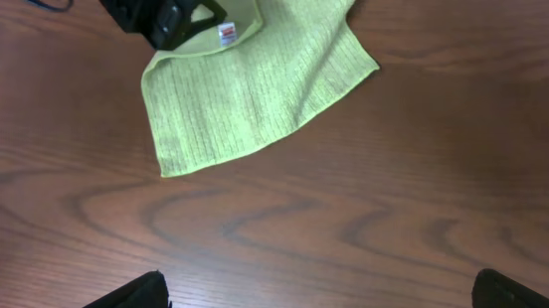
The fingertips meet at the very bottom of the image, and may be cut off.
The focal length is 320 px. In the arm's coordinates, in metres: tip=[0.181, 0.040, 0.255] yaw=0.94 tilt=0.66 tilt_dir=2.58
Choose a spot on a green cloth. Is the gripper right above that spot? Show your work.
Green cloth: pixel (233, 95)
Spot straight below the gripper: (328, 265)
Error right in the picture ≈ -0.117 m
Error up in the picture ≈ 0.201 m
Picture right, in the arm's axes = (cos(yaw), sin(yaw)) = (cos(0.94), sin(0.94)) = (0.590, 0.808)
Picture up, in the arm's axes = (-sin(yaw), cos(yaw)) = (-0.808, 0.590)
Move = error right × picture right + error up × picture up = -0.117 × (0.590, 0.808) + 0.201 × (-0.808, 0.590) = (-0.231, 0.024) m
Target = tip + move = (0.181, 0.040) + (-0.231, 0.024) = (-0.050, 0.064) m
Distance to move = √((-0.231)² + 0.024²) = 0.232 m
Lined up (within 0.02 m)? 0.232 ≥ 0.02, so no
